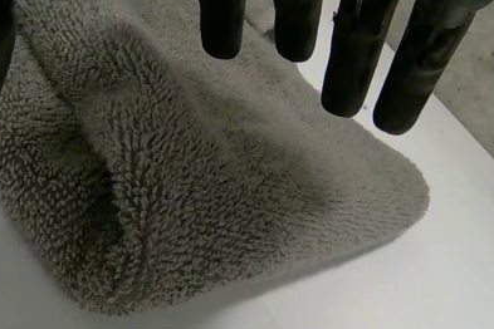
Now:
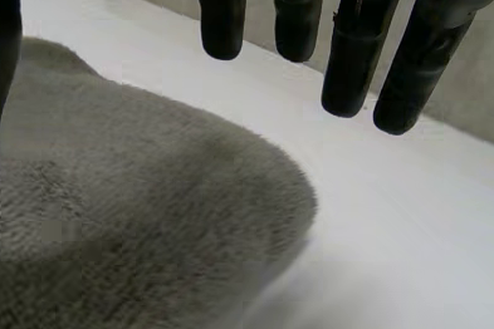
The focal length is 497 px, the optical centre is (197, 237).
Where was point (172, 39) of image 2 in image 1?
out of view
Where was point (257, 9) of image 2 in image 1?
out of view
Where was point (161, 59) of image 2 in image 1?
out of view
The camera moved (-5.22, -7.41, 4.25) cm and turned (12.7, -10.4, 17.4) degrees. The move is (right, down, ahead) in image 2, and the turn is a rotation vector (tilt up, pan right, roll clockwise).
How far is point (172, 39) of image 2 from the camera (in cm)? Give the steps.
Same point in image 1: out of view, so can't triangulate
Estimated depth ≈ 67.3 cm
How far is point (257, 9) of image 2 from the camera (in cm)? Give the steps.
Same point in image 1: out of view, so can't triangulate
Estimated depth ≈ 73.0 cm
